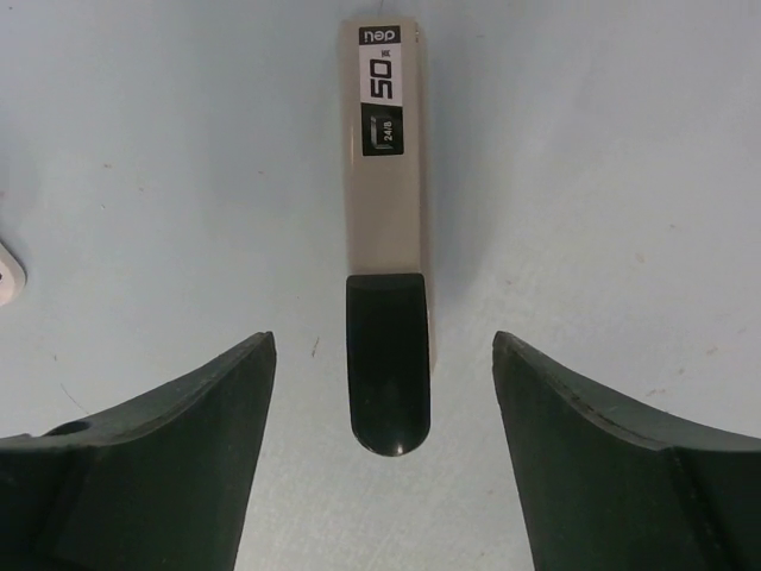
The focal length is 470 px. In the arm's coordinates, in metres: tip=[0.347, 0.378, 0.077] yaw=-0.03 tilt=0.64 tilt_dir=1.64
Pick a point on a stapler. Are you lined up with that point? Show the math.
Stapler: at (387, 201)
Going straight down, the gripper lands at: (376, 333)
Offset right in the picture: about 0.003 m
Offset up in the picture: about 0.041 m
Picture right, in the arm's axes = (cos(yaw), sin(yaw)) = (cos(-0.03), sin(-0.03)) = (1.000, -0.030)
Picture up, in the arm's axes = (-sin(yaw), cos(yaw)) = (0.030, 1.000)
Move = offset right * picture right + offset up * picture up = 0.003 * (1.000, -0.030) + 0.041 * (0.030, 1.000) = (0.004, 0.041) m
Goal = tip + move = (0.347, 0.378) + (0.004, 0.041) = (0.351, 0.419) m
Length of the move = sqrt(0.004^2 + 0.041^2) = 0.041 m
Lined up (within 0.02 m)? 0.041 >= 0.02, so no
